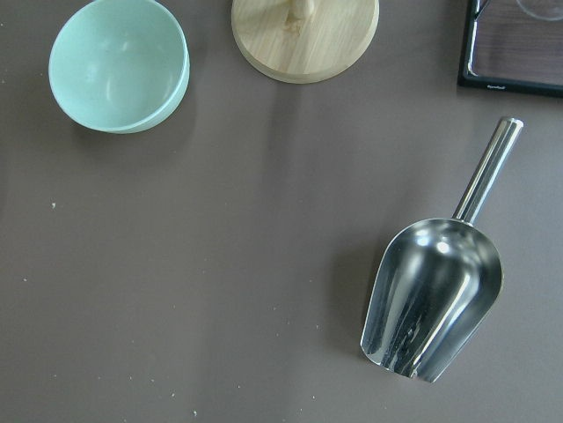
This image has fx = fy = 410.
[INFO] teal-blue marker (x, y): no teal-blue marker in view
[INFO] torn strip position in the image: no torn strip in this image
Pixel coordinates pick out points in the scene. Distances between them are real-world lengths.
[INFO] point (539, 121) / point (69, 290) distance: 19.2 in
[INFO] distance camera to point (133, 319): 15.8 in
